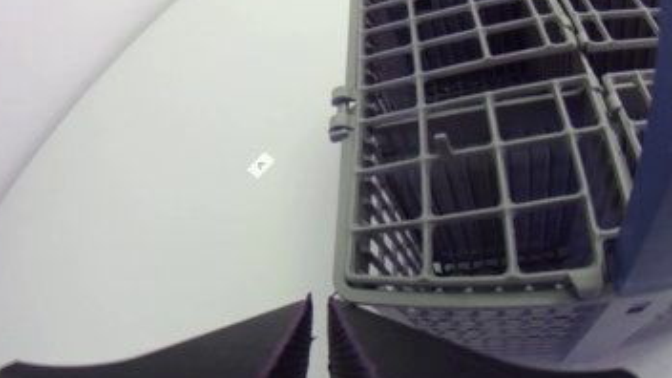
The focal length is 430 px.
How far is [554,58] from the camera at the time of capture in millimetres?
119

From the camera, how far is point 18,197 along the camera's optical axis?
1.513ft

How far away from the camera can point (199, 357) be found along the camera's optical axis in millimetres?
58

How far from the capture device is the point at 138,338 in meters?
0.269

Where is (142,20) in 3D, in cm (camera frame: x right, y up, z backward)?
(-27.1, 24.0, -53.4)

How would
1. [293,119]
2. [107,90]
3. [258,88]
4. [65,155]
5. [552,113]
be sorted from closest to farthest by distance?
[552,113] < [293,119] < [258,88] < [65,155] < [107,90]

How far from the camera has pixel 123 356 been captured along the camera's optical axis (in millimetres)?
266

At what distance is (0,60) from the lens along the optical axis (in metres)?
0.414

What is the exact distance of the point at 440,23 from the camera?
0.142 meters

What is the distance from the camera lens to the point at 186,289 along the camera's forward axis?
0.904ft

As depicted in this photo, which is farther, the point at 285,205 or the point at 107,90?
the point at 107,90

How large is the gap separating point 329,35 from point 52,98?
1.321 feet

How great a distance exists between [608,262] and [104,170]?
1.403 feet

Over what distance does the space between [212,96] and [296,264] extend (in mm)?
199

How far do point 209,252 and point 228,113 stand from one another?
0.128 m

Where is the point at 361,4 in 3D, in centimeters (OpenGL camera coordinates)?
(1.1, 7.3, -16.2)

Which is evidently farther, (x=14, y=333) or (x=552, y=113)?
(x=14, y=333)

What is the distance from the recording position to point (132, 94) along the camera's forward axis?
0.446 metres

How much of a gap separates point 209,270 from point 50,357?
0.608 feet

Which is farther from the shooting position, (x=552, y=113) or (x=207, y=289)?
(x=207, y=289)

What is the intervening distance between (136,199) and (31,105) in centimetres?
29.6

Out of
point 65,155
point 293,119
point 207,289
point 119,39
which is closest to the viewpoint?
point 207,289

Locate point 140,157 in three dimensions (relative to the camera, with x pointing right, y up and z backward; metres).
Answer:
(-0.182, 0.030, -0.374)
